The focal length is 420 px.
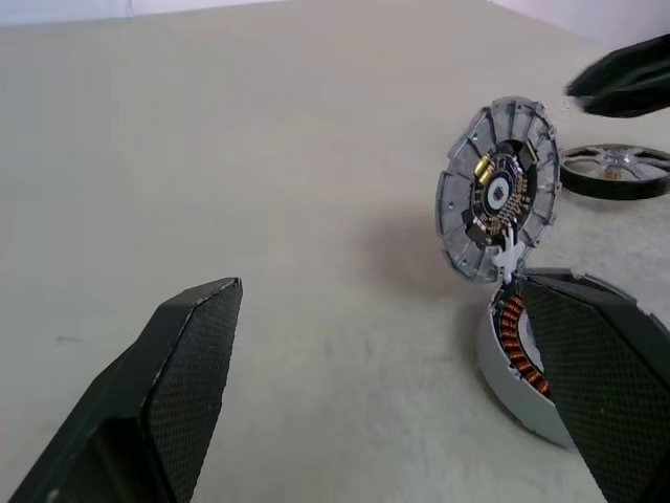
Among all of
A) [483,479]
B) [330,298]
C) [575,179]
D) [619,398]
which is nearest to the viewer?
[619,398]

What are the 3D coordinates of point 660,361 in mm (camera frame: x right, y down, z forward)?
(50, 16, 62)

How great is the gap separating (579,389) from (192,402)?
72 mm

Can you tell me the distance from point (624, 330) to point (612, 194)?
248mm

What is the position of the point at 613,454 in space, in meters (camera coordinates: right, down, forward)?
(0.047, 0.034, 0.068)

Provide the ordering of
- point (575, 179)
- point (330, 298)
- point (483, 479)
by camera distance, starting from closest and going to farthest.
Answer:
point (483, 479), point (330, 298), point (575, 179)

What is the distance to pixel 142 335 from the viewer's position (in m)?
0.069

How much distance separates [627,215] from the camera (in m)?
0.271

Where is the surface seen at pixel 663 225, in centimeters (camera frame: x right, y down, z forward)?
(21.6, -1.9, 26.4)

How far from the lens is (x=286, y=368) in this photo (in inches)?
7.03

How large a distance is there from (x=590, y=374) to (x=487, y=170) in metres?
0.115

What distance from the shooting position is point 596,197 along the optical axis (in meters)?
0.275

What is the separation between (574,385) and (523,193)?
0.408 feet

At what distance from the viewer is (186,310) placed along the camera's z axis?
74 mm

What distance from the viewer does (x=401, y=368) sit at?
18.2 centimetres

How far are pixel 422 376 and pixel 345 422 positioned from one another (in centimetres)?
4.0

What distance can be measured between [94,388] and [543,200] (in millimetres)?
190

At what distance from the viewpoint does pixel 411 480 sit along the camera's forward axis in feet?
0.489

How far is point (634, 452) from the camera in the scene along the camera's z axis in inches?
2.50

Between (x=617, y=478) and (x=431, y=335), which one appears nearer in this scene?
(x=617, y=478)

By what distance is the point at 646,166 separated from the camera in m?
0.269

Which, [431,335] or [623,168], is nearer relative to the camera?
[431,335]
